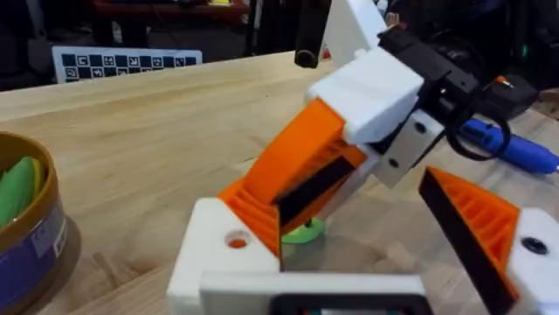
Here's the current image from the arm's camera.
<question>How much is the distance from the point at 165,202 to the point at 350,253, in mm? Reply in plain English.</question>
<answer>~217mm</answer>
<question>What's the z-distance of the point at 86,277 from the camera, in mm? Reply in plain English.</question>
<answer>It's 283mm away.</answer>
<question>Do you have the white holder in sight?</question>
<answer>Yep</answer>
